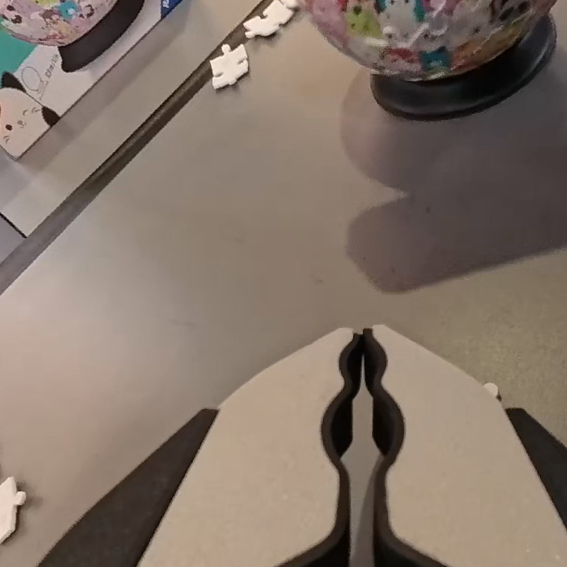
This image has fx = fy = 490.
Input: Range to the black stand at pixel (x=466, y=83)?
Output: 231 mm
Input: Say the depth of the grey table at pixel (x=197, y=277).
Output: 252 mm
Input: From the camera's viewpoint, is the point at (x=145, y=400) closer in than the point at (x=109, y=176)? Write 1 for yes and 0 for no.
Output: 1
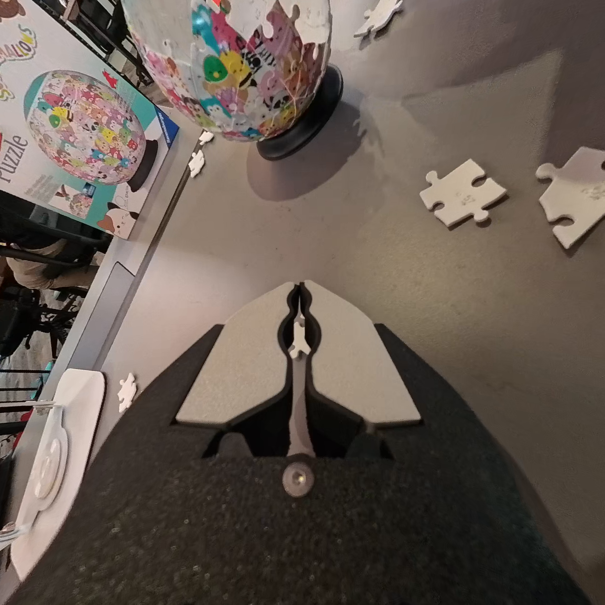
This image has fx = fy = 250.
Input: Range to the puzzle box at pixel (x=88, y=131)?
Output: 319 mm
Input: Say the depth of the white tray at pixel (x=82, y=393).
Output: 324 mm
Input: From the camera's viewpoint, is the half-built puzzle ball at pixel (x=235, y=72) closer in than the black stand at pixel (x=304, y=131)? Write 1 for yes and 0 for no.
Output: 1
